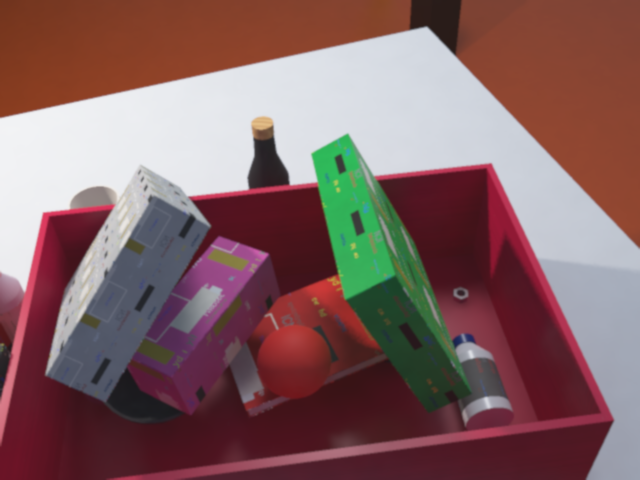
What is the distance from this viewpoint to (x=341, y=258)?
28.31 inches

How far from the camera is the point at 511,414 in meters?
0.844

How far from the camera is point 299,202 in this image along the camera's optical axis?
966mm

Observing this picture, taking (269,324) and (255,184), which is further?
(255,184)

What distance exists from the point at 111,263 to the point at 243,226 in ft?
1.125

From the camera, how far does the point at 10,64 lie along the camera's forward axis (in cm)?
337.0

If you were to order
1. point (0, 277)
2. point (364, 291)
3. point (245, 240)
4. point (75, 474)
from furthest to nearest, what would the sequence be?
point (245, 240), point (0, 277), point (75, 474), point (364, 291)

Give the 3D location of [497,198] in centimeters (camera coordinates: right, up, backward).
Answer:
(23.2, 5.4, -93.6)

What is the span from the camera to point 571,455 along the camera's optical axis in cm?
73.0

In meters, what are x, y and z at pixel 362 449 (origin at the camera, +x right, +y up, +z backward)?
(0.040, -0.198, -0.677)

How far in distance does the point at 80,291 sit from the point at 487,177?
0.542 metres

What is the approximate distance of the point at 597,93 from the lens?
119.26 inches

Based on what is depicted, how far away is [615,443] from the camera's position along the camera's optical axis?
2.810 feet

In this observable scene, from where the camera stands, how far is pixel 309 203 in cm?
96.9

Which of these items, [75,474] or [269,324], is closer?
[75,474]

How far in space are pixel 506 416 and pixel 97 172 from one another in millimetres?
808

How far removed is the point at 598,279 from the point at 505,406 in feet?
1.026
